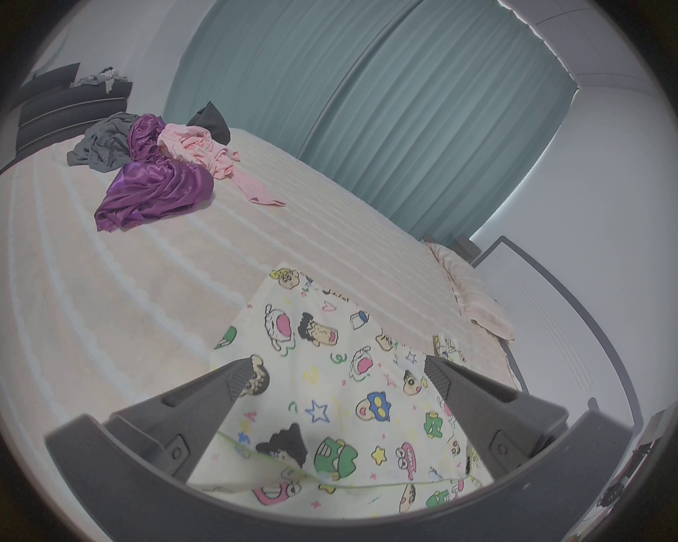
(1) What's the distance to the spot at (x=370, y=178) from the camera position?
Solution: 1.30 m
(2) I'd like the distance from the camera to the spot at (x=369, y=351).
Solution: 0.26 m
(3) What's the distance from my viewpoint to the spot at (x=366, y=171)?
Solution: 1.27 m
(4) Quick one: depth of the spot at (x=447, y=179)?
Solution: 1.21 m
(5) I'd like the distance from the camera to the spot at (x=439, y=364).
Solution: 0.08 m
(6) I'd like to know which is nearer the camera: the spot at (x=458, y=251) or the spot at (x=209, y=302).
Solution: the spot at (x=209, y=302)
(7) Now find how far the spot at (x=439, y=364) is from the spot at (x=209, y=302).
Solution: 0.24 m
